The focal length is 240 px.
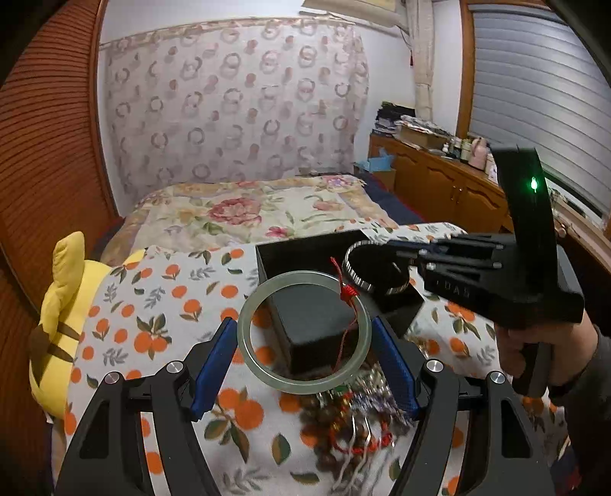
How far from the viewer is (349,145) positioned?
199.9 cm

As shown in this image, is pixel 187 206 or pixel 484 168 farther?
pixel 484 168

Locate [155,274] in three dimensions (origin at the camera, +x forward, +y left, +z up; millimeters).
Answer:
(282, 210, -20)

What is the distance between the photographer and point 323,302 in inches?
10.07

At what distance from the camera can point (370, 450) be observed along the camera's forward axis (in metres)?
0.129

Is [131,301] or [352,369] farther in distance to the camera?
[131,301]

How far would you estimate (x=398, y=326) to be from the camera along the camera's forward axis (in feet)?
0.656

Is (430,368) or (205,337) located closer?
(430,368)

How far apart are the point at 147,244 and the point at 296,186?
859 mm

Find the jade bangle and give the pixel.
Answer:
(303,332)

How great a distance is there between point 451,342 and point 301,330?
0.171 m

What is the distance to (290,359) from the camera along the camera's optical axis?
172 mm

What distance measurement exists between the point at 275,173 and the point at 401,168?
3.629 ft

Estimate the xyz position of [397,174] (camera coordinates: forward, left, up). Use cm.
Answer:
(179.0, -78.2, 72.8)

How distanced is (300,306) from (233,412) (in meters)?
0.132

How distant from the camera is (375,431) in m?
0.149

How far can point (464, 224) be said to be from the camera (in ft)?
4.120

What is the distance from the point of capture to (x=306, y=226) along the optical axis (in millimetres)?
951
